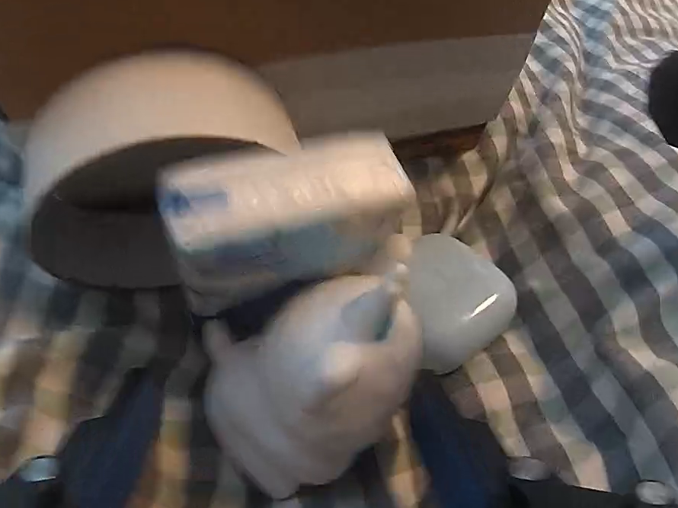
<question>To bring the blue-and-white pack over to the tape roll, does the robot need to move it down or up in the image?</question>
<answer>up</answer>
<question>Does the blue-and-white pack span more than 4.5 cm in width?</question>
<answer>no</answer>
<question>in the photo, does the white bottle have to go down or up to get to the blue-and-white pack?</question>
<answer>up</answer>
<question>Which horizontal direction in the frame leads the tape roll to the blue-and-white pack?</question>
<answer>right</answer>
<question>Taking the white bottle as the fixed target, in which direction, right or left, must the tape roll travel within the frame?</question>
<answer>right</answer>
